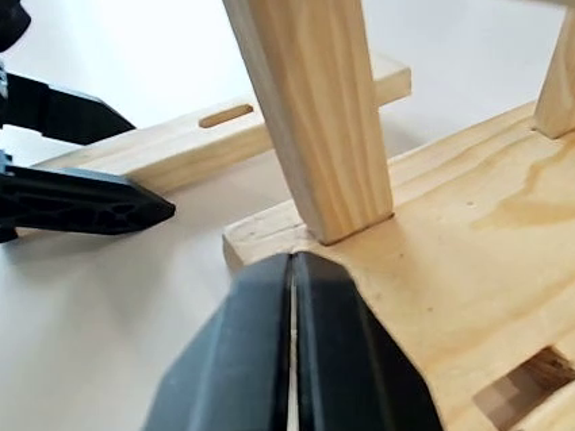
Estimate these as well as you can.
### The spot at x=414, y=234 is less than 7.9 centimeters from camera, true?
No.

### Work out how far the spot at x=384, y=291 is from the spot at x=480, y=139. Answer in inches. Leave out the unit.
4

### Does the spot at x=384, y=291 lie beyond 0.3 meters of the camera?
No.

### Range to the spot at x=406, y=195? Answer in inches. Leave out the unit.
7

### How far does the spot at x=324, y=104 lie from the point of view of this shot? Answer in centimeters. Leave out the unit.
13

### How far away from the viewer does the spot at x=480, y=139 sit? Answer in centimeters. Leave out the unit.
20

